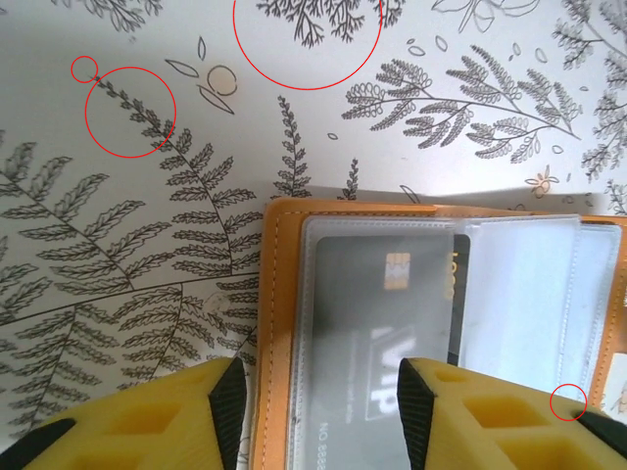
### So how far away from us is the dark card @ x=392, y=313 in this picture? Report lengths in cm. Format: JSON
{"estimate_cm": 11.6}

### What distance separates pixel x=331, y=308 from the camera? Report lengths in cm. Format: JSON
{"estimate_cm": 10.8}

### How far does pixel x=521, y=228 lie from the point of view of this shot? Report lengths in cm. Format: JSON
{"estimate_cm": 13.4}

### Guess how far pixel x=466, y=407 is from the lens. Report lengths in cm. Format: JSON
{"estimate_cm": 6.7}

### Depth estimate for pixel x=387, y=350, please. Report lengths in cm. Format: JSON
{"estimate_cm": 11.7}

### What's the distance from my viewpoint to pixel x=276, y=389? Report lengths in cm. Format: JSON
{"estimate_cm": 10.7}

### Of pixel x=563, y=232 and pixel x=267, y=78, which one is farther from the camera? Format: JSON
{"estimate": "pixel x=563, y=232"}

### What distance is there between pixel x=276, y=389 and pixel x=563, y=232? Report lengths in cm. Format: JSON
{"estimate_cm": 11.9}

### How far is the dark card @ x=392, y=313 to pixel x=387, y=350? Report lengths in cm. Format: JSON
{"estimate_cm": 1.2}

